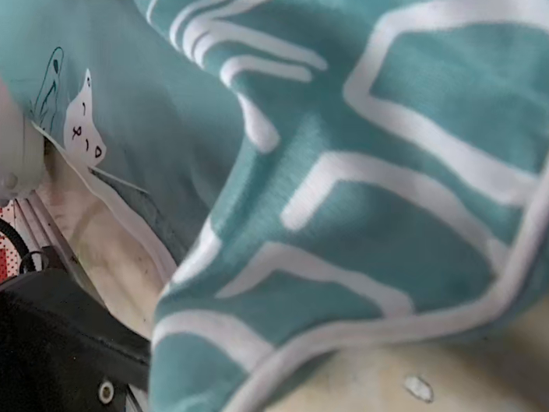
Q1. What depth does the camera see pixel (531, 48) at?
Options: 4.8 centimetres | 6.8 centimetres | 3.3 centimetres | 2.3 centimetres
A1. 6.8 centimetres

Q2. What depth does the camera see pixel (406, 15) at?
Options: 18.6 centimetres | 11.9 centimetres | 29.2 centimetres | 7.6 centimetres
A2. 7.6 centimetres

Q3. What depth does the camera see pixel (182, 12) at?
Options: 10.5 centimetres | 19.9 centimetres
A3. 10.5 centimetres

Q4. What depth does the camera see pixel (58, 224) at?
Options: 40.3 centimetres | 28.1 centimetres | 57.8 centimetres
A4. 40.3 centimetres

Q5. What depth does the camera see pixel (237, 26) at?
Options: 69.6 centimetres | 9.3 centimetres | 35.6 centimetres | 18.2 centimetres
A5. 9.3 centimetres

Q6. What depth does the camera see pixel (39, 283) at?
Options: 67.8 centimetres | 139.6 centimetres | 32.9 centimetres | 16.0 centimetres
A6. 16.0 centimetres

Q7. I need the actual distance from pixel (58, 224) to pixel (237, 26), not the on-screen one.
Options: 35.6 centimetres | 25.3 centimetres
A7. 35.6 centimetres

